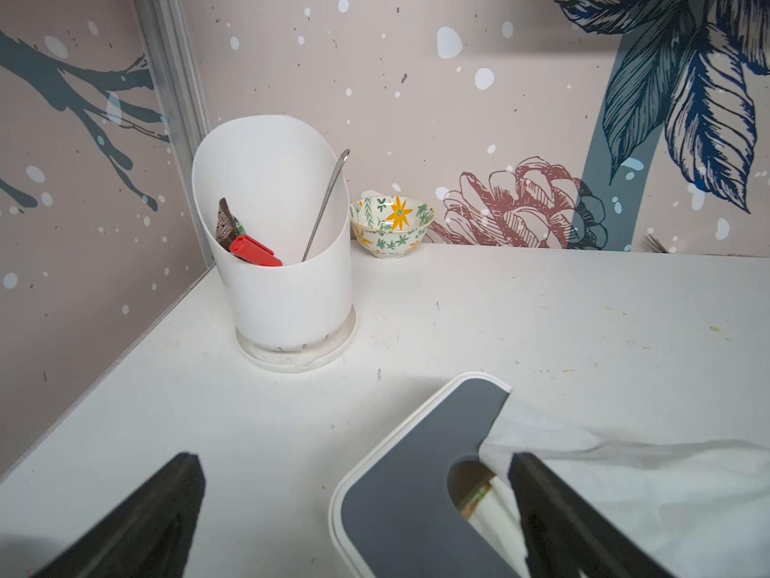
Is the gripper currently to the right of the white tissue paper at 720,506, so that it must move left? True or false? false
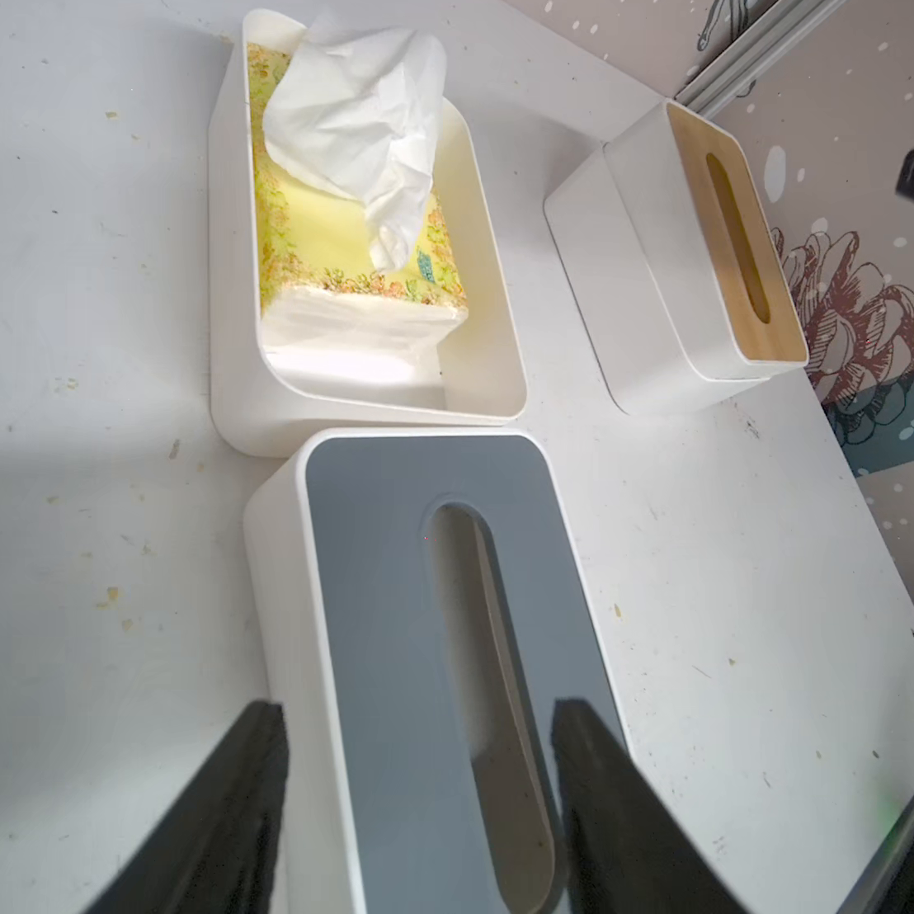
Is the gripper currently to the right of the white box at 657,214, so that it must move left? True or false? false
